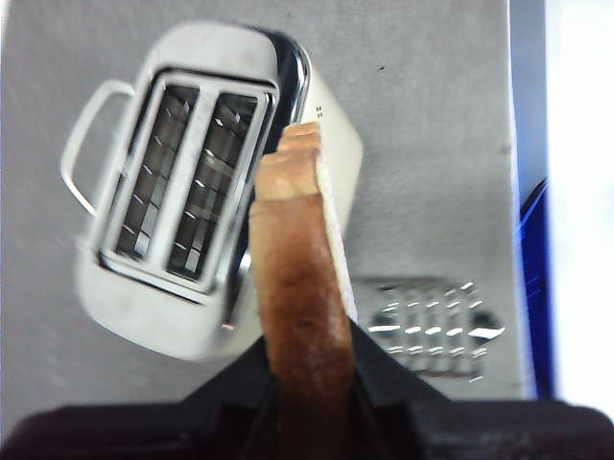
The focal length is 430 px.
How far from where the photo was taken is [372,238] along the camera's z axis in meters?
0.45

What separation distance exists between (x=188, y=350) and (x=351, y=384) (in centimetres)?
24.2

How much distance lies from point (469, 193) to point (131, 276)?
314 mm

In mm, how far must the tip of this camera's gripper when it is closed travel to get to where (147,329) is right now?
235

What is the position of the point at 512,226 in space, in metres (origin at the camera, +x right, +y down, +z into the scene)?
(0.185, -0.004, 0.409)

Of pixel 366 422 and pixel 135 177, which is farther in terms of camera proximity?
pixel 135 177

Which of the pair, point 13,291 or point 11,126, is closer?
point 13,291

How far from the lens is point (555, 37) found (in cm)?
42.6

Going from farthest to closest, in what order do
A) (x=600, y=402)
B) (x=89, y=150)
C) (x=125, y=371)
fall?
(x=89, y=150)
(x=125, y=371)
(x=600, y=402)

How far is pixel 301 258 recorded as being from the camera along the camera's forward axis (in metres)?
0.09

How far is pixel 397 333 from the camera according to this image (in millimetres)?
428

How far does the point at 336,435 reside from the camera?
89 millimetres

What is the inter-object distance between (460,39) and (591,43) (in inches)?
4.74

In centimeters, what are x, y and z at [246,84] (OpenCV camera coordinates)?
(-5.1, -10.8, 32.4)

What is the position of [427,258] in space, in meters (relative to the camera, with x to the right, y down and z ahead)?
(0.112, 0.028, 0.431)

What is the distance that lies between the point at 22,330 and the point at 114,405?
68.4 centimetres

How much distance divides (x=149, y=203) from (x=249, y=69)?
0.14 metres

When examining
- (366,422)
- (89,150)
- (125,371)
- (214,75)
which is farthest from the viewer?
(89,150)

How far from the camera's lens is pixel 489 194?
0.42m

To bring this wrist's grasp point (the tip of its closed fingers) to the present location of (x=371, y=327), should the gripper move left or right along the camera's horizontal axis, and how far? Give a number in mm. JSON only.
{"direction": "right", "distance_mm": 57}

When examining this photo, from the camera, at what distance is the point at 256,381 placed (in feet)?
0.28

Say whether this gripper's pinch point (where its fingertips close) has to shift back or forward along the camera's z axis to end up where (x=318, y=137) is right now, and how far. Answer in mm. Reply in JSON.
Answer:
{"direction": "forward", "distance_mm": 21}

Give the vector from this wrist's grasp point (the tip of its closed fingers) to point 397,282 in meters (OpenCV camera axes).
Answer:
(0.083, 0.022, 0.314)

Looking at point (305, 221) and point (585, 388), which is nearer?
point (305, 221)

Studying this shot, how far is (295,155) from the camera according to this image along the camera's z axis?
0.10 m

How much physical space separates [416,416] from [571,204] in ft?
1.35

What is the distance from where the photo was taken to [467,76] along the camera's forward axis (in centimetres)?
44.9
